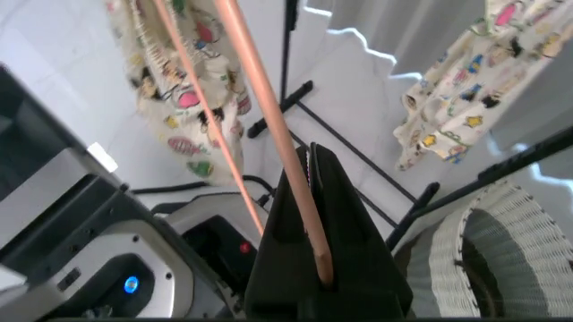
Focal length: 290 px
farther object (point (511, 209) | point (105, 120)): Point (105, 120)
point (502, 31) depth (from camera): 20.1 inches
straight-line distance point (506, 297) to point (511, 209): 12.2 inches
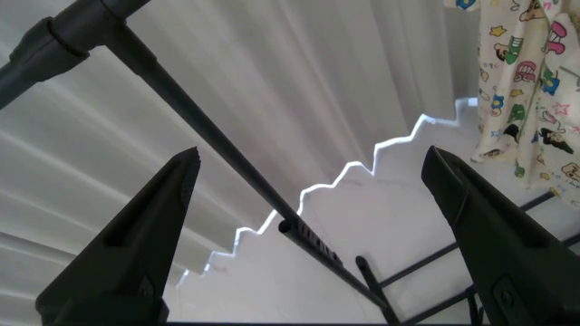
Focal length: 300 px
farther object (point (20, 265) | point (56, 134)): Point (20, 265)
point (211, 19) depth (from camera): 31.4 inches
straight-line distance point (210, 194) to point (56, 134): 21.9 inches
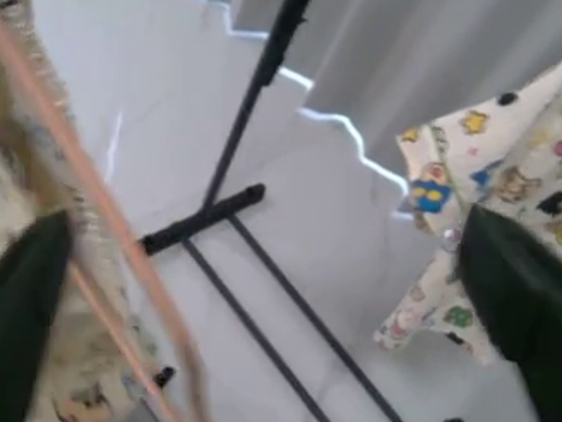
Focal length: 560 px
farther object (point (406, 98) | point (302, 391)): Point (406, 98)
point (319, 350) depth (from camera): 50.2 inches
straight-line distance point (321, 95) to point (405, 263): 22.2 inches
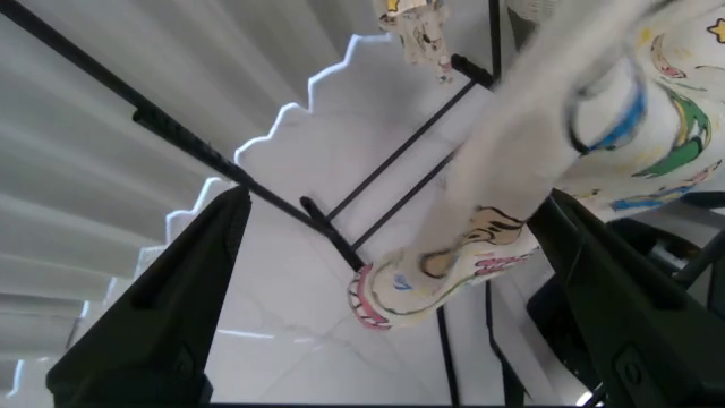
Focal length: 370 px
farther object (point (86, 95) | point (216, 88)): Point (216, 88)
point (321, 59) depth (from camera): 57.9 inches
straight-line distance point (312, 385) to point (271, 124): 39.6 inches
